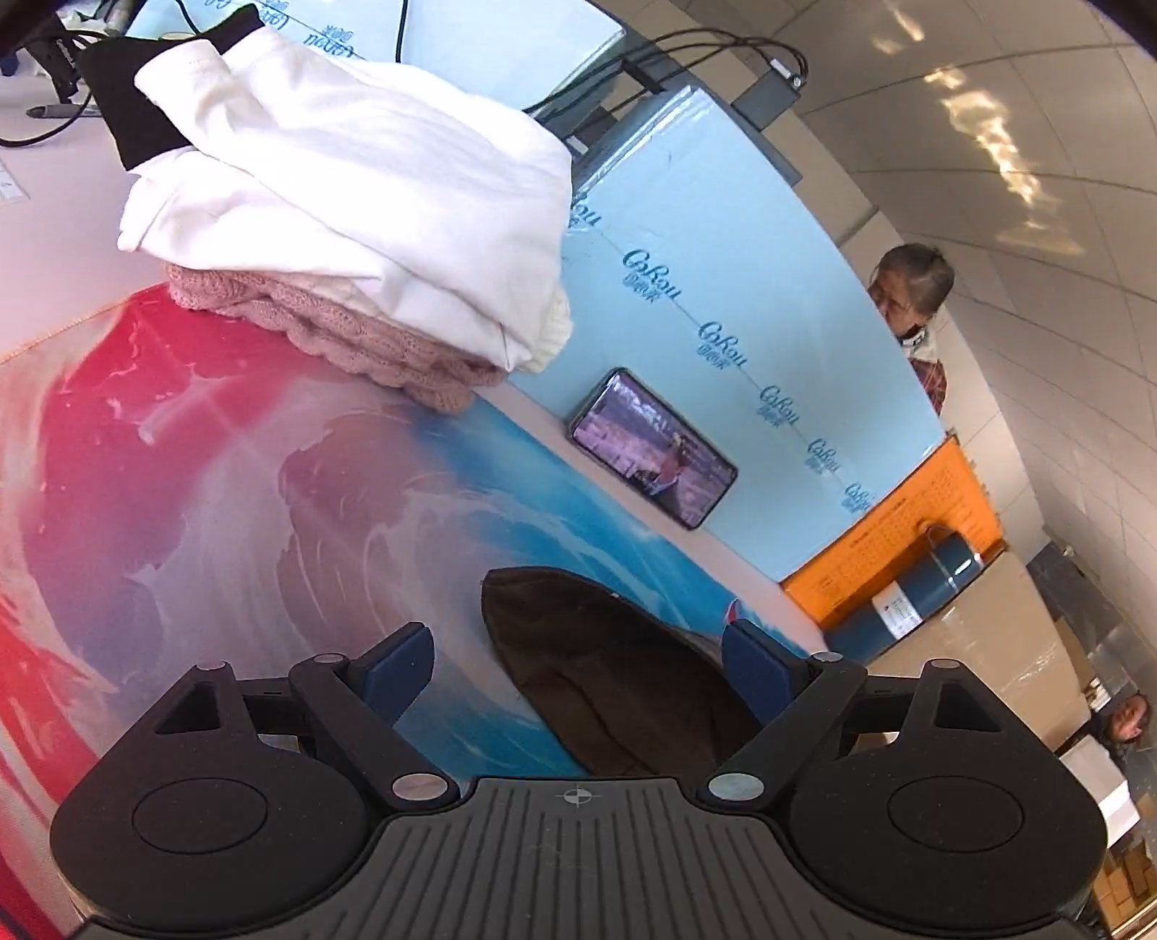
Of the phone and the pink knit, is the pink knit the one that isn't nearer the camera?
a) no
b) yes

a) no

When painting this scene from back to front, would the pink knit be painted after the phone?
a) no
b) yes

b) yes

To check whether a tray fits between them, you run a ruler from the phone toward the pink knit. Which way in the picture does it point, right or left?
a) right
b) left

b) left

In a right-to-left scan of the image, is the pink knit met after or before the midpoint?
a) before
b) after

b) after

Does the white garment at <361, 173> come before or after the image centre in a left-to-right scan?
a) after
b) before

b) before

